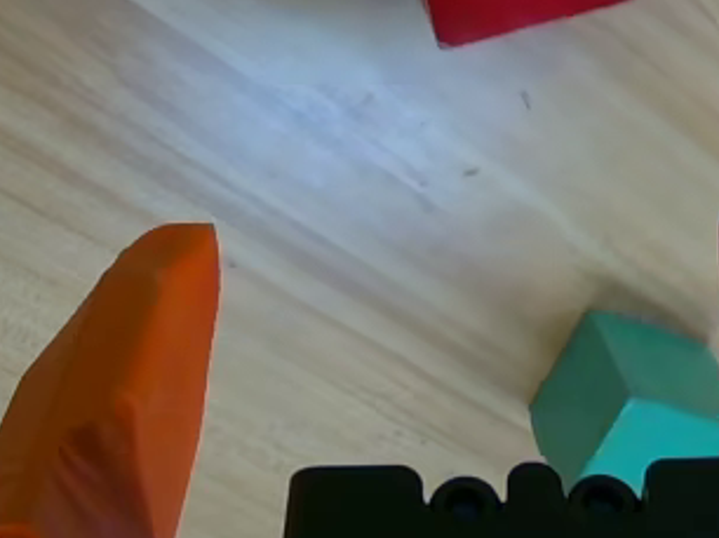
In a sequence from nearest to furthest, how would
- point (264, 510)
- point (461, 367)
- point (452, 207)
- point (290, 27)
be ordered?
point (290, 27)
point (452, 207)
point (461, 367)
point (264, 510)

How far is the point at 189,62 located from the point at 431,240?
77mm

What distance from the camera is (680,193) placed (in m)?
0.240

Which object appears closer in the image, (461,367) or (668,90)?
(668,90)

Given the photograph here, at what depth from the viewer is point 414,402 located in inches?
10.70

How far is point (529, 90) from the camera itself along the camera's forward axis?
0.224 m

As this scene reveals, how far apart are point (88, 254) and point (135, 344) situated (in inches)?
5.47

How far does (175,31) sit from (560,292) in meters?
0.123

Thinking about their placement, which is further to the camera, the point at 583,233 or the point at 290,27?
the point at 583,233

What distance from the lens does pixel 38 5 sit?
0.209 meters

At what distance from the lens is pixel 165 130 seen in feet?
0.740

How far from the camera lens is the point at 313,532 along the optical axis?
7.5 centimetres

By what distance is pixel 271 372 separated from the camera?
26.4cm

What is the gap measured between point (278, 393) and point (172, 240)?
142 mm

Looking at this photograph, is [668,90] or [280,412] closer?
[668,90]

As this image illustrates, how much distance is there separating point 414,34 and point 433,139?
2.8cm

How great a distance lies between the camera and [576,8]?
0.172 metres

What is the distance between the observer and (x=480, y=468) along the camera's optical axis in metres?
0.286

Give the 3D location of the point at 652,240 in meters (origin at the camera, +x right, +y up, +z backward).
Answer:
(0.080, 0.008, -0.248)

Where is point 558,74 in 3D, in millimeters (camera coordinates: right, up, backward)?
(49, 48, -222)

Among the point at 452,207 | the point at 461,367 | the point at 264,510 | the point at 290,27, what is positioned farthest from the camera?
the point at 264,510

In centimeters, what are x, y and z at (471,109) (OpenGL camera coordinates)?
(2.8, 4.0, -22.6)
